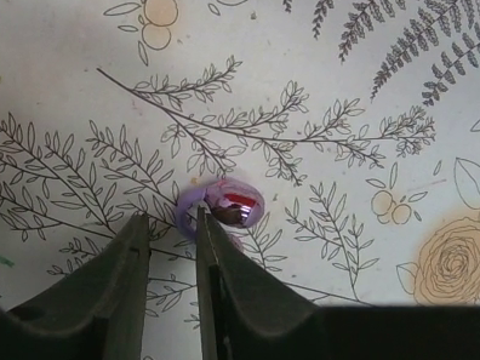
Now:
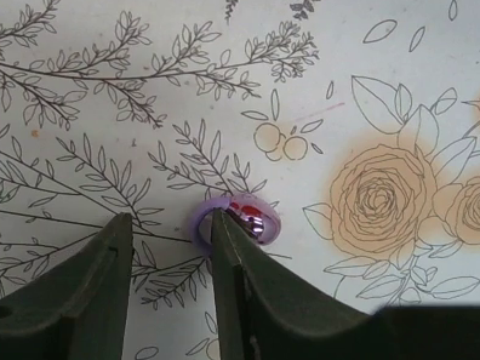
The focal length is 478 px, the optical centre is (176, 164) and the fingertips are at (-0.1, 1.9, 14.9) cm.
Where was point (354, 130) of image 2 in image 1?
[449, 203]
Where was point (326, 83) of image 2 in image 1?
[436, 161]
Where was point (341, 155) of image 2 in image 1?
[434, 223]
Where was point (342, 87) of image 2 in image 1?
[447, 166]
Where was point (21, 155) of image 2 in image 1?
[177, 199]
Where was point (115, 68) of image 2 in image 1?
[274, 130]
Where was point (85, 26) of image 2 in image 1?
[257, 89]
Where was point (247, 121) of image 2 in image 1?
[369, 187]
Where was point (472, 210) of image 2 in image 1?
out of view
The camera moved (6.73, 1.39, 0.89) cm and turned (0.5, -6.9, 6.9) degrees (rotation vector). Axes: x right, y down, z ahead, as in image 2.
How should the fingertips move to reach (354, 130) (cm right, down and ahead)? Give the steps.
Match in image 1: (449, 203)
Lens distortion: small
With the camera's turn undone = (449, 203) rotated by (-0.5, 6.9, -6.9) degrees = (535, 171)
Disparity in x = 535 − 354 = 181 px
Pixels from centre = 535 − 176 = 359 px
Depth = (focal length × move right − pixels from centre × move ahead) ÷ disparity = (478 × 6.73 − 359 × 0.89) ÷ 181 = (3216.94 − 319.51) ÷ 181 = 2897.43 ÷ 181 = 16.0 cm
Right of the camera = (x − centre x) × depth ÷ focal length = (354 − 176) × 16.0 ÷ 478 = 6.0 cm
Down from the camera = (y − centre y) × depth ÷ focal length = (130 − 164) × 16.0 ÷ 478 = -1.1 cm
Offset = (right, down, depth) − fingertips = (6.0, -1.1, 16.0) − (-0.1, 1.9, 14.9) = (6.1, -3.0, 1.1) cm
Is that point where the fingertips would close? no
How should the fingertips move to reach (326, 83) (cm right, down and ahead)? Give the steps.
Match in image 1: (436, 161)
Lens distortion: small
With the camera's turn undone = (436, 161) rotated by (-0.5, 6.9, -6.9) degrees = (514, 128)
Disparity in x = 514 − 326 = 188 px
Pixels from centre = 514 − 176 = 338 px
Depth = (focal length × move right − pixels from centre × move ahead) ÷ disparity = (478 × 6.73 − 338 × 0.89) ÷ 188 = (3216.94 − 300.82) ÷ 188 = 2916.12 ÷ 188 = 15.5 cm
Right of the camera = (x − centre x) × depth ÷ focal length = (326 − 176) × 15.5 ÷ 478 = 4.9 cm
Down from the camera = (y − centre y) × depth ÷ focal length = (83 − 164) × 15.5 ÷ 478 = -2.6 cm
Offset = (right, down, depth) − fingertips = (4.9, -2.6, 15.5) − (-0.1, 1.9, 14.9) = (5.0, -4.5, 0.6) cm
Is that point where the fingertips would close? no
